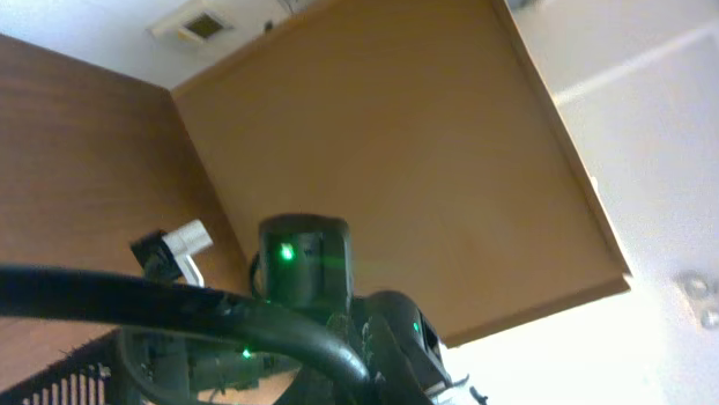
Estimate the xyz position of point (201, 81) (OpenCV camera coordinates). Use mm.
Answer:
(-403, -309, 959)

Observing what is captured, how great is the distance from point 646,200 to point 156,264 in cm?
238.3

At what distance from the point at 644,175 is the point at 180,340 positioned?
236.1 cm

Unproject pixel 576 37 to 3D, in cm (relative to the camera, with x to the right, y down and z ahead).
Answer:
(104.5, -79.4, 177.8)

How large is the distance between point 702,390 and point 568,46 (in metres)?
1.999

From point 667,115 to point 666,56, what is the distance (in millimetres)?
289

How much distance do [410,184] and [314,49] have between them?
39.2 cm

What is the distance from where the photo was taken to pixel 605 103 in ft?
6.206

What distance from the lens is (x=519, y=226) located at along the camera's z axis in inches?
31.42

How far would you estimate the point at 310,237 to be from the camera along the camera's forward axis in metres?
0.269

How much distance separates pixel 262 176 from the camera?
0.943m

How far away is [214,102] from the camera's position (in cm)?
95.5

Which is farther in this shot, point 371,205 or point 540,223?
point 371,205

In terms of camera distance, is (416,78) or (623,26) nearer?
(416,78)

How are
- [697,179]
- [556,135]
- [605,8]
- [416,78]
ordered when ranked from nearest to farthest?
1. [556,135]
2. [416,78]
3. [605,8]
4. [697,179]

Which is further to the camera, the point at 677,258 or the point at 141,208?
the point at 677,258

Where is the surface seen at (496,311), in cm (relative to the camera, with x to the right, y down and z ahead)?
(30.3, 24.2, 82.6)

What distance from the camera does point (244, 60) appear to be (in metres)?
0.931

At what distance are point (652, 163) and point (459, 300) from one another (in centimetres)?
175.5

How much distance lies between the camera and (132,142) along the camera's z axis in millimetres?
742

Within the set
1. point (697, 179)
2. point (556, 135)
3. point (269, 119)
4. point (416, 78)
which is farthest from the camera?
point (697, 179)

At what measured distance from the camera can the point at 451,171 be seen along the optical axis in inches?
32.64

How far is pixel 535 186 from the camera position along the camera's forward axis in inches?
30.86
